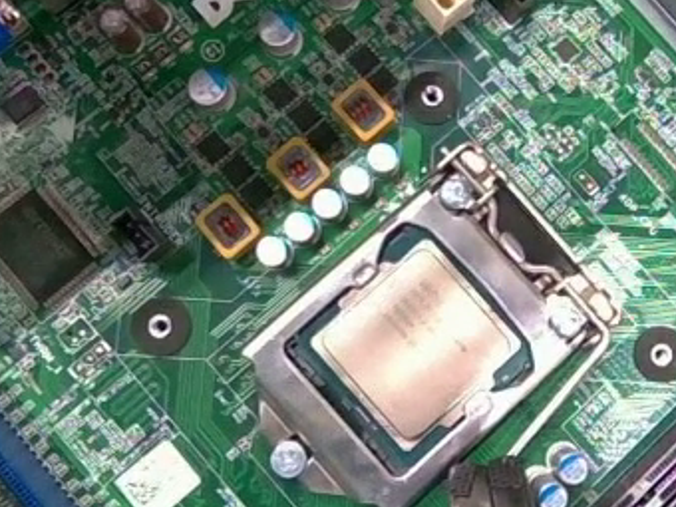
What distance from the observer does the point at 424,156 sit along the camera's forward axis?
0.170 metres

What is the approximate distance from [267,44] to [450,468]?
3.79 inches

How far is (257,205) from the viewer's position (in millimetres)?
170

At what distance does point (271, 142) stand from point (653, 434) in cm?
10.4

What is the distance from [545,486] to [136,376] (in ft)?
0.286

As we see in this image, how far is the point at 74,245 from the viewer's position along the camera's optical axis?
17.2cm

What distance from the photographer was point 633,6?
6.67 inches

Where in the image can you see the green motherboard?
[603, 128]

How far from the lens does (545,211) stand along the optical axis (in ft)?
0.553

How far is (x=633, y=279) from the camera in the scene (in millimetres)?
167

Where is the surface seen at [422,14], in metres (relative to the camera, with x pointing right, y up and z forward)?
(0.019, 0.053, 0.171)

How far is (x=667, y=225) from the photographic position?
0.167 meters

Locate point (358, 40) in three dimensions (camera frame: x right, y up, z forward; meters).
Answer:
(0.005, 0.047, 0.173)

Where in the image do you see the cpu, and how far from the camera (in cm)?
[410, 338], 16.3 cm

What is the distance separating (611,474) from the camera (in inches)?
6.50

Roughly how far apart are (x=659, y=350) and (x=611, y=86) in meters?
0.060
